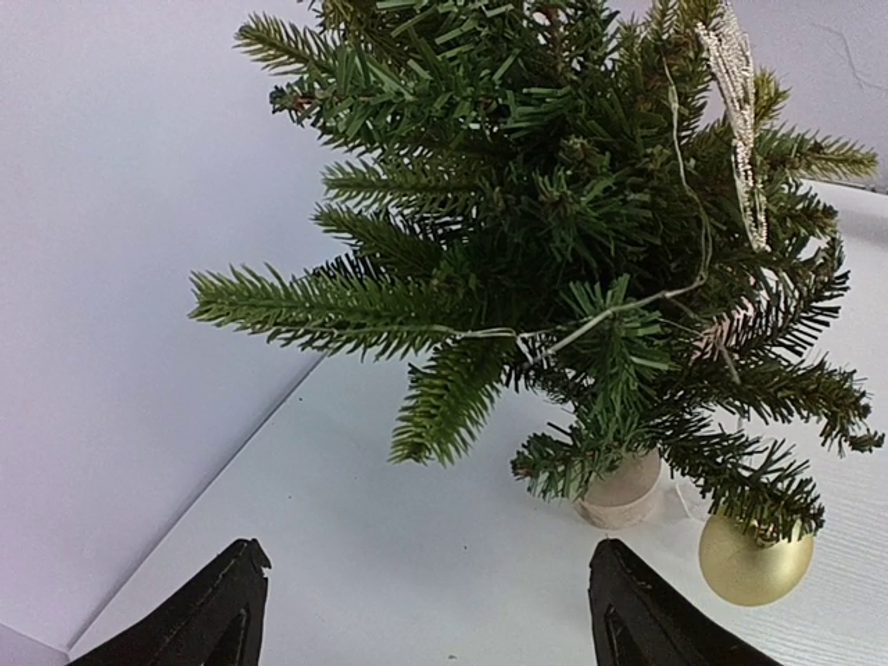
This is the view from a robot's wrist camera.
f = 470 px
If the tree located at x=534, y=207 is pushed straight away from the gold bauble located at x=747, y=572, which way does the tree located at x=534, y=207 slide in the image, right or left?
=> left
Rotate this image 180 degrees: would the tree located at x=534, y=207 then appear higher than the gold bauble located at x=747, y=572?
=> no
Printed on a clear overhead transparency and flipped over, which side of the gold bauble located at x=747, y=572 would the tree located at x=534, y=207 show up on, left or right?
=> right
